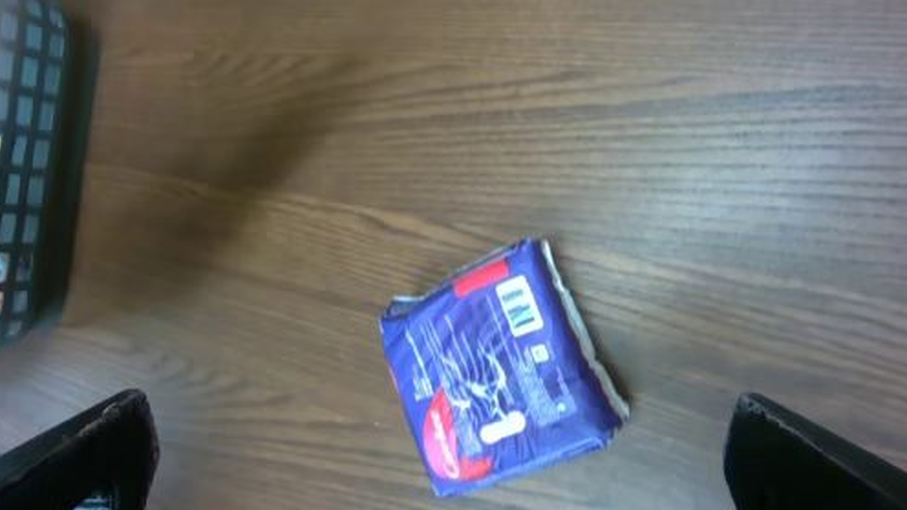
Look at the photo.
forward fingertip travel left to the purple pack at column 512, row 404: 20.1 centimetres
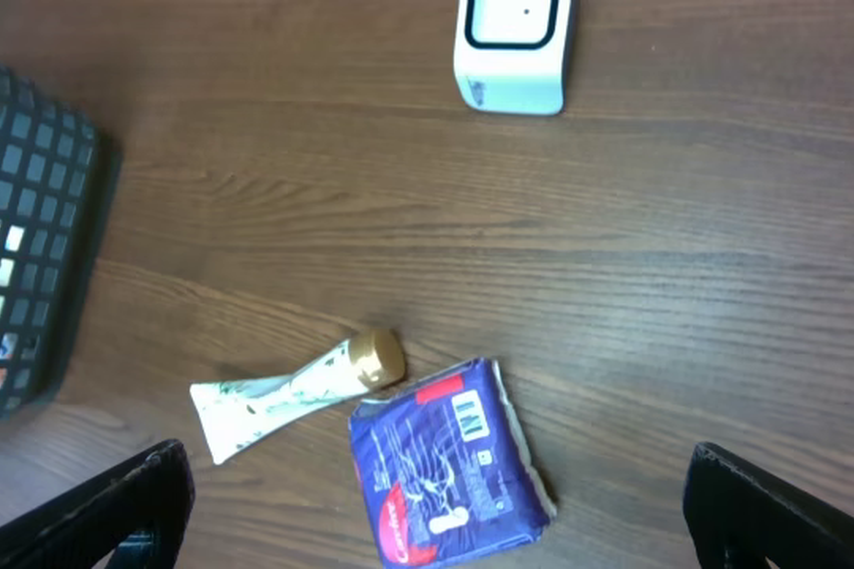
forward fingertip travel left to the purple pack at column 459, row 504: 18.7 centimetres
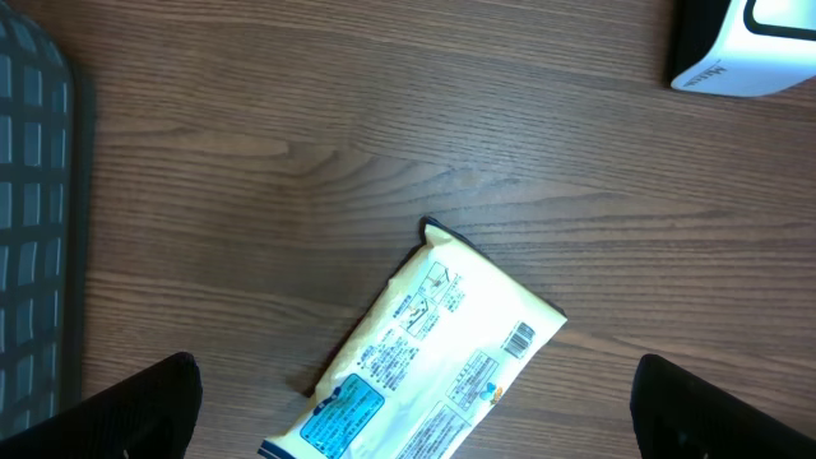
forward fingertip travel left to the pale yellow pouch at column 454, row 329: 18.2 centimetres
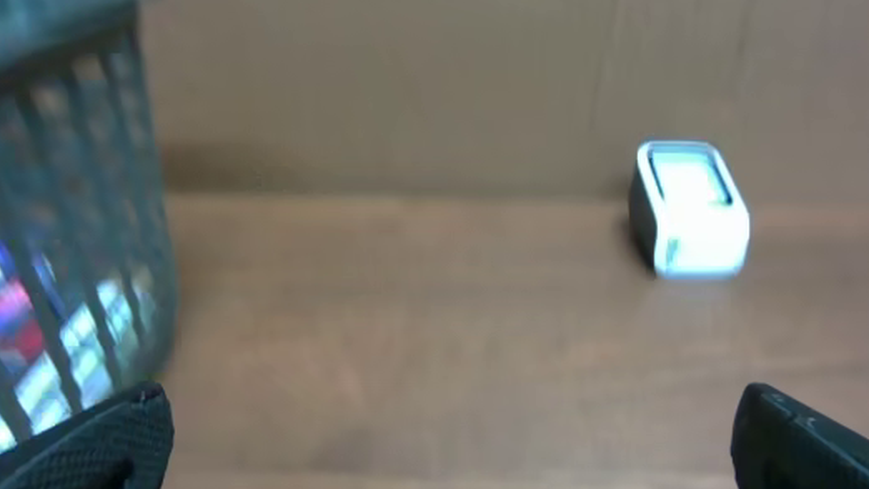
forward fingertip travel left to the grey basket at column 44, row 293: 15.6 centimetres
